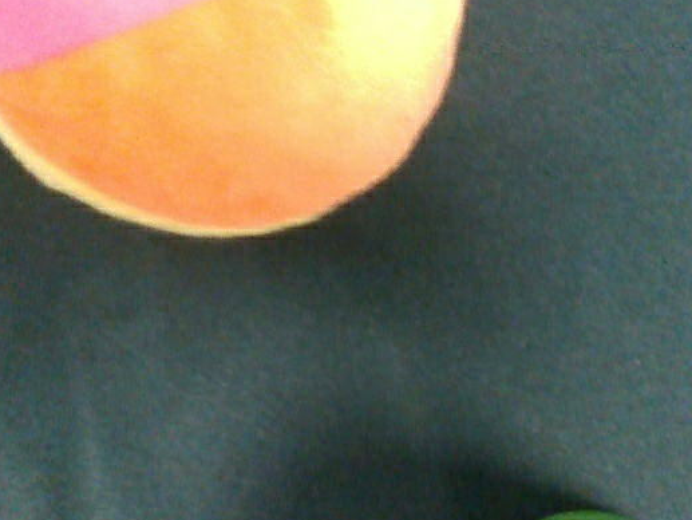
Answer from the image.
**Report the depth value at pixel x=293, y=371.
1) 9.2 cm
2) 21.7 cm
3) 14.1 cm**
2) 21.7 cm

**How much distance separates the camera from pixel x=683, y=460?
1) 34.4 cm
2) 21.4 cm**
2) 21.4 cm

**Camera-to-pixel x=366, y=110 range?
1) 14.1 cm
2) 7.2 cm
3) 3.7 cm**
1) 14.1 cm

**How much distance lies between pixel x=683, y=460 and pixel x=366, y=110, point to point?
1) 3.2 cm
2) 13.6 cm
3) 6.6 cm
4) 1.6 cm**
2) 13.6 cm

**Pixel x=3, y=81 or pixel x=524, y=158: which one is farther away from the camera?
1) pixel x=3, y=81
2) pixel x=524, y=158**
2) pixel x=524, y=158

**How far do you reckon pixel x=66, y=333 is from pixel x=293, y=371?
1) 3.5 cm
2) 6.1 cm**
2) 6.1 cm

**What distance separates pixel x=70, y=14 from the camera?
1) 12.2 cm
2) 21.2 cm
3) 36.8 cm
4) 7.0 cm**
1) 12.2 cm

